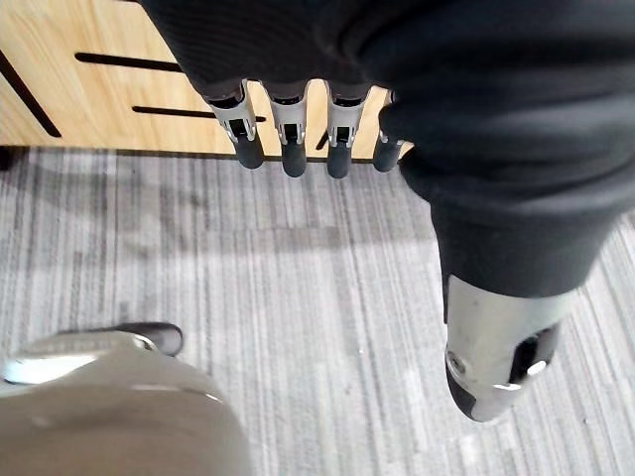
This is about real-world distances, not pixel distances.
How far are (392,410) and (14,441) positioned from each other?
0.64m

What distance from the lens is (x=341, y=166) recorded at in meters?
0.19

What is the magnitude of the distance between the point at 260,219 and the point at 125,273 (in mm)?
280

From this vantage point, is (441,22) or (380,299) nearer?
(441,22)

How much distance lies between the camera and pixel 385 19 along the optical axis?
0.172 feet

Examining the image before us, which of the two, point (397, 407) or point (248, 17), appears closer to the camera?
point (248, 17)

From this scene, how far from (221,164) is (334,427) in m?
0.61

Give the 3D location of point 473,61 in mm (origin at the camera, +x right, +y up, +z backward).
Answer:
(23, 29, -47)

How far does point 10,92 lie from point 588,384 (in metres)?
1.36

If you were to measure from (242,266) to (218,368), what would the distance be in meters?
0.20

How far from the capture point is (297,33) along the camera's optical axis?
0.07m

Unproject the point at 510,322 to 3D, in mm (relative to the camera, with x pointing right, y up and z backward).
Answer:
(67, -27, -109)

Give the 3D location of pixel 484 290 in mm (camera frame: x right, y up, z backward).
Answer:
(51, -14, -95)

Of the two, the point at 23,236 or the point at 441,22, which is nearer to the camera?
the point at 441,22

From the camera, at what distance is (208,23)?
77 mm

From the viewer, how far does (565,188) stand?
4.9 cm

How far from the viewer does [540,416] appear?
743mm

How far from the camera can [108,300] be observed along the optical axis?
0.56 metres

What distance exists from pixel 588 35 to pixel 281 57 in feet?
0.21

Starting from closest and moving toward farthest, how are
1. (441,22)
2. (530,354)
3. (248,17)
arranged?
(441,22), (248,17), (530,354)

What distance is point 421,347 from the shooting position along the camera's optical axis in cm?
69.5

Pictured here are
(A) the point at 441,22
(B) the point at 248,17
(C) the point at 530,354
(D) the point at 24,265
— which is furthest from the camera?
(D) the point at 24,265

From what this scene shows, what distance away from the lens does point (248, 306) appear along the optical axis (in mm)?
621
